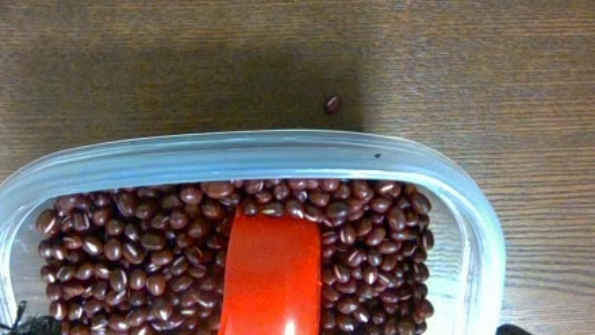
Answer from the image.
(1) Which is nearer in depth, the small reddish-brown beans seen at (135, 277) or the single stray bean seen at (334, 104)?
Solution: The small reddish-brown beans.
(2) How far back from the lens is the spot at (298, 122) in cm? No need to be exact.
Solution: 19 cm.
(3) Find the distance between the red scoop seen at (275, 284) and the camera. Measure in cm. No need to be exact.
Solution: 14 cm.
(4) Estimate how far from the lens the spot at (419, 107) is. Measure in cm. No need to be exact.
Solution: 19 cm.
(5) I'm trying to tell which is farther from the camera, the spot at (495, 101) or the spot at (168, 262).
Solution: The spot at (495, 101).
